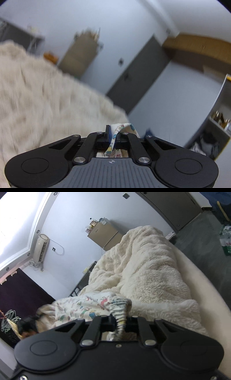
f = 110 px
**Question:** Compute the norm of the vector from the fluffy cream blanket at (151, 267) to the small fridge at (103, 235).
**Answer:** about 4.8 feet

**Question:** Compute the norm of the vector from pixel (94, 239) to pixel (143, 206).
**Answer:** about 3.4 feet

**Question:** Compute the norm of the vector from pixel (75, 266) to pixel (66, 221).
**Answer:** about 3.7 feet

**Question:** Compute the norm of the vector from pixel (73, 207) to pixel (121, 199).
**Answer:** about 3.2 feet

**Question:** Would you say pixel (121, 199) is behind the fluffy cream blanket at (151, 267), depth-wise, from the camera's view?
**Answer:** yes

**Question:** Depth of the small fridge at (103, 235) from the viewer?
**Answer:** about 4.9 feet

